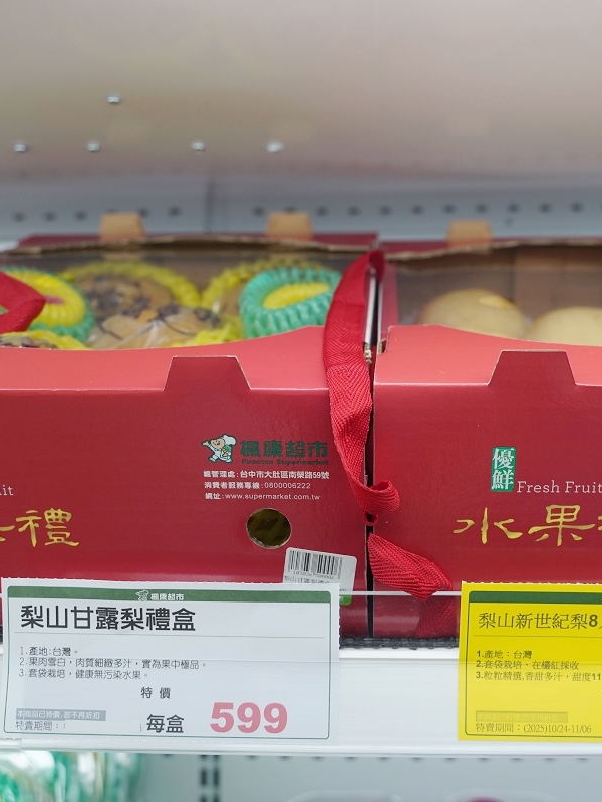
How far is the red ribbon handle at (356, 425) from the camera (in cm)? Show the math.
Edges: (351, 262), (420, 598)
Real size ≈ 21.9 cm
Size in the image = √((420 − 351)² + (598 − 262)²) = 343 px
Focal length ≈ 970 px
Distance = focal length × real size ÷ size in the image = 970 × 21.9 ÷ 343 = 61.9 cm
